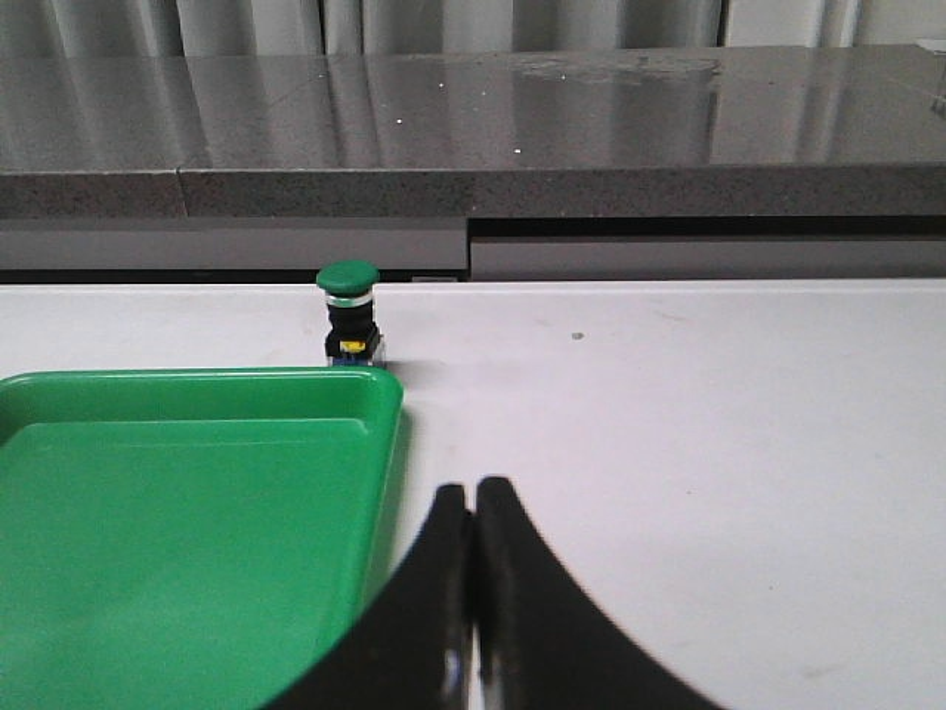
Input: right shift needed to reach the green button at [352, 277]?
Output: no
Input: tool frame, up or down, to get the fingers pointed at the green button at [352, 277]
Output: Move down.
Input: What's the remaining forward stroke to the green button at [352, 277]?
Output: 0.324 meters from the fingertips.
